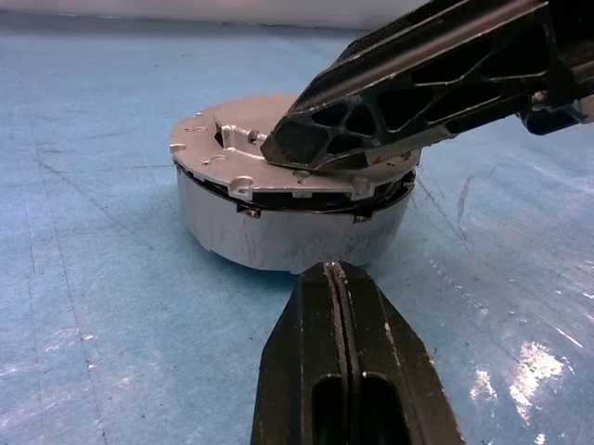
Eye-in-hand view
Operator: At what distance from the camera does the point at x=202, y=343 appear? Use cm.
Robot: 11.1 centimeters.
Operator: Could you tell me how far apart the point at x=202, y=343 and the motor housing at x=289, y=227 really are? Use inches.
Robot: 1.7 inches.
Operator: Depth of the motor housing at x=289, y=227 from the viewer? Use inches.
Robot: 4.2 inches.
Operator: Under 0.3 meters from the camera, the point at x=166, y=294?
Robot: Yes.
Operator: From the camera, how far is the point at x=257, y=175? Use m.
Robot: 0.103 meters.
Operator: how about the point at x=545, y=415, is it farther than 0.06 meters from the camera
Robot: Yes.
